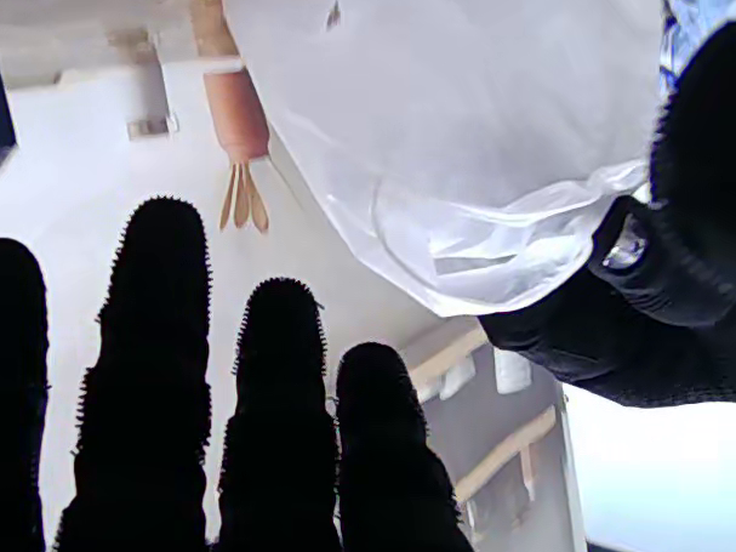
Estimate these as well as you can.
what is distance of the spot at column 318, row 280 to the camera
78.1 cm.
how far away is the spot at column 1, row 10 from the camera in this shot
29.5 cm.
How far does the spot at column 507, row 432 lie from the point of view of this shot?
106.5 cm.
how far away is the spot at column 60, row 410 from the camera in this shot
56.3 cm.
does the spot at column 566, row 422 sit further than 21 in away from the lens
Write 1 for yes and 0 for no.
1
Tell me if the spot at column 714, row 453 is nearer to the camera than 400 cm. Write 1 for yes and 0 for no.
1
